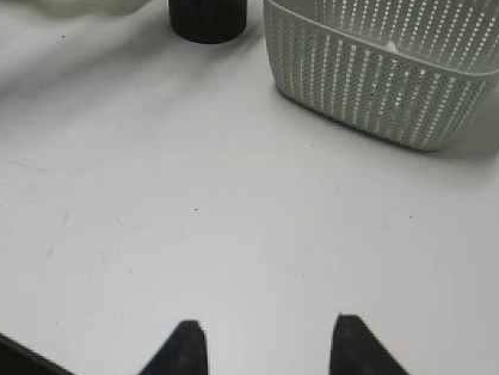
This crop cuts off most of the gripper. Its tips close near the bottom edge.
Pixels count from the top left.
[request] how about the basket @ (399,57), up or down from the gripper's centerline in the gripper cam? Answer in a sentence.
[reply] In this camera frame, the fingers aim at the basket @ (399,57) once they move up.
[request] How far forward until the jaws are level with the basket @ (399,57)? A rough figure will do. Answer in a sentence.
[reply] The fingertips would draw even with the basket @ (399,57) after a forward move of 34 cm.
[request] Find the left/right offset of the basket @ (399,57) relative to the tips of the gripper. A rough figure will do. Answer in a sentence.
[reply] Centering the tool tip on the basket @ (399,57) calls for a sideways translation of 10 cm to the right.
